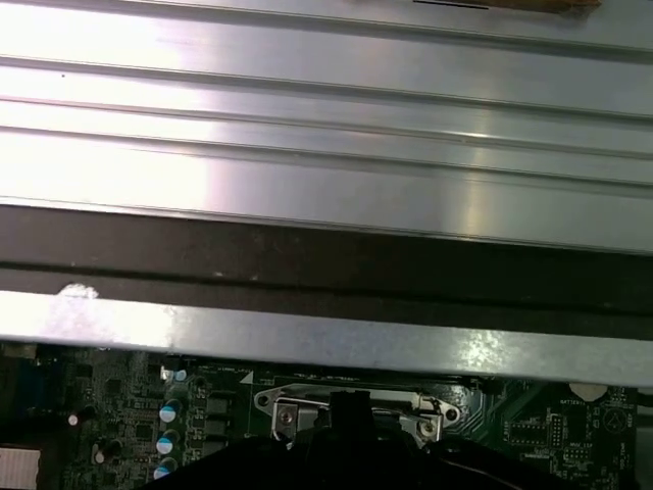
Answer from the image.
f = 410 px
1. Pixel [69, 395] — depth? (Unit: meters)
0.201 meters
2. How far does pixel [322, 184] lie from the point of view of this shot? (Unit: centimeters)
23.5 centimeters
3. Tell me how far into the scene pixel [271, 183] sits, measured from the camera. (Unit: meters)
0.235 meters
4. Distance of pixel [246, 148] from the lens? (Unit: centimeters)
23.3 centimeters
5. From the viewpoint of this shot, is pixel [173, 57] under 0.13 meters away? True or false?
False
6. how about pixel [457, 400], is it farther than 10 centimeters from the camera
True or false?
True
